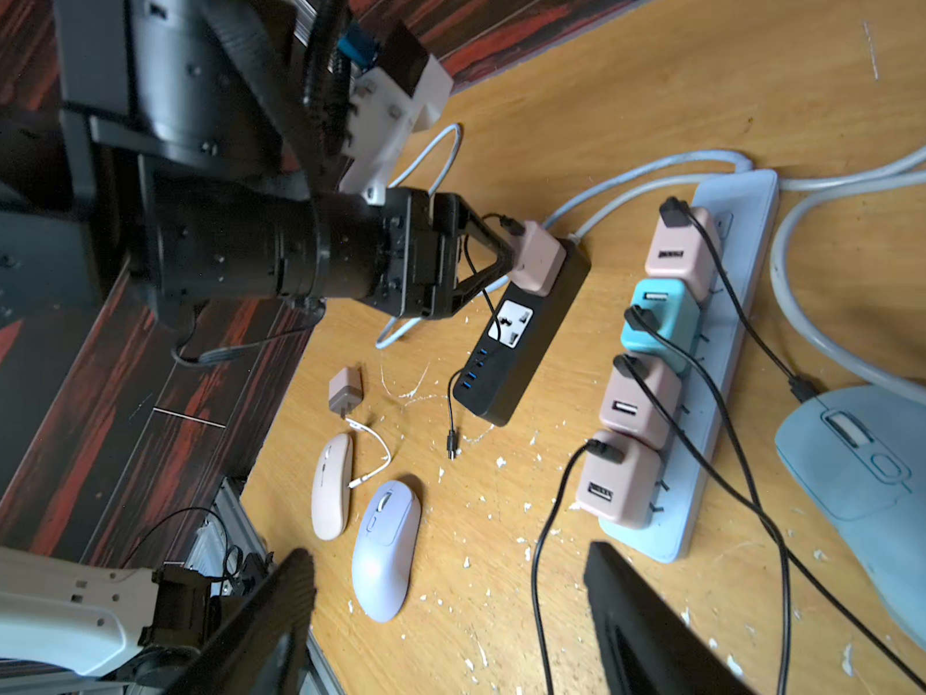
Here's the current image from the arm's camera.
Measured sideways from the fingers, the position of the blue mouse near <899, 498> is 17.7 cm right.
The fingertips would draw even with the blue mouse near <899, 498> after a forward move of 5.2 cm.
